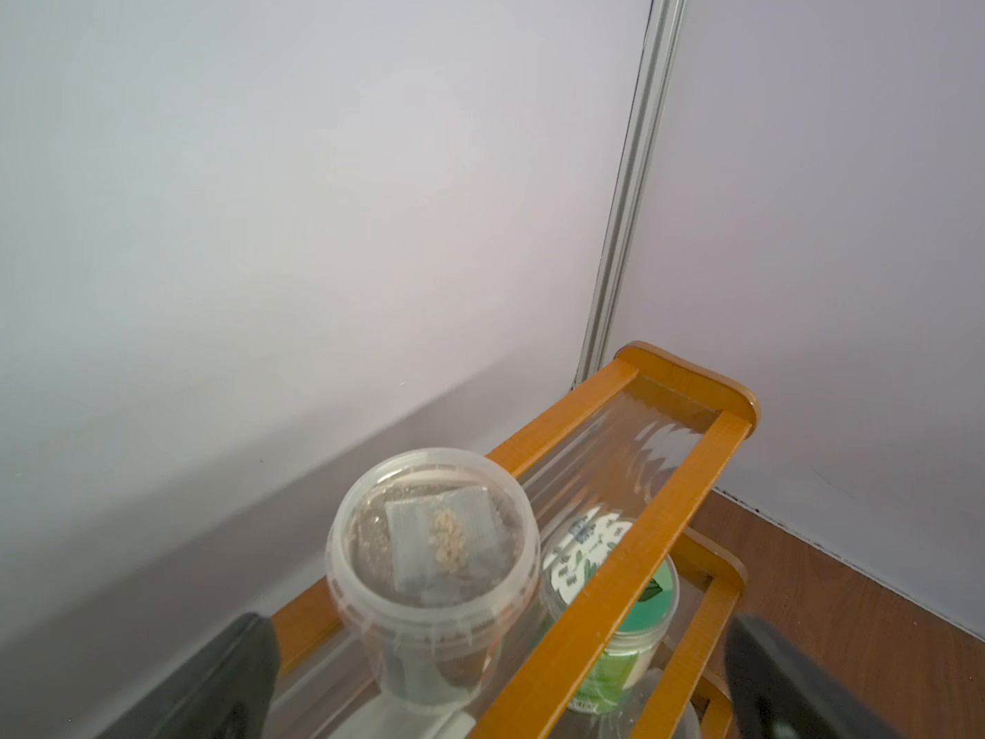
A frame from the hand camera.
Q1. Find: distance between gripper tips and the green-lidded jar. Give it in cm.
A1. ~16.3 cm

